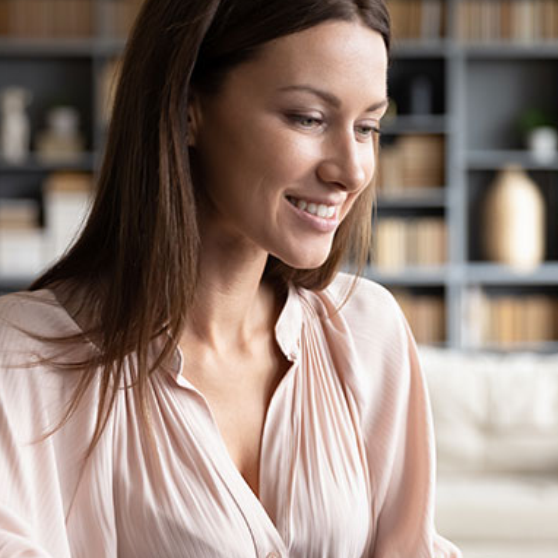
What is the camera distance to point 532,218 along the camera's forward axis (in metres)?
6.39

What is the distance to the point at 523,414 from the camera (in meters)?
4.35

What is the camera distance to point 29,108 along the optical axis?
6.57 m

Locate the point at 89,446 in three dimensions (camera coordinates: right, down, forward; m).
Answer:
(-0.18, 0.16, 1.29)

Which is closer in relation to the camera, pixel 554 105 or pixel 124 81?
pixel 124 81

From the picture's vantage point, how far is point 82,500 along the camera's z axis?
1.29 m

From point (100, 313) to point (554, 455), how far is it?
3.23 meters

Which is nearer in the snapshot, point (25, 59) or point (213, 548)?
point (213, 548)

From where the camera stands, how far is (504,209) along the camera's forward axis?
6.39 meters

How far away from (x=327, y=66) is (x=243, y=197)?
0.15 meters

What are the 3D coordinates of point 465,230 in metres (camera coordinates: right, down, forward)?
(0.90, -0.24, 6.66)

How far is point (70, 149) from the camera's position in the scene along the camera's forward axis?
6432 millimetres

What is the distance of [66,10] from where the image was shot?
6399mm

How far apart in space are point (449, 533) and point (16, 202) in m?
3.22

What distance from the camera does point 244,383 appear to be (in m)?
1.44

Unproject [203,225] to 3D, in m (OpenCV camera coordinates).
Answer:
(-0.08, -0.05, 1.40)

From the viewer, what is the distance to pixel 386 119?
6.41 m

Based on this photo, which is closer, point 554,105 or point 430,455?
point 430,455

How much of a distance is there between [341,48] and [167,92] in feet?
0.55

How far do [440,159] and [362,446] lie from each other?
5142 mm

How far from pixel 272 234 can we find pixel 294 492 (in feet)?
0.85
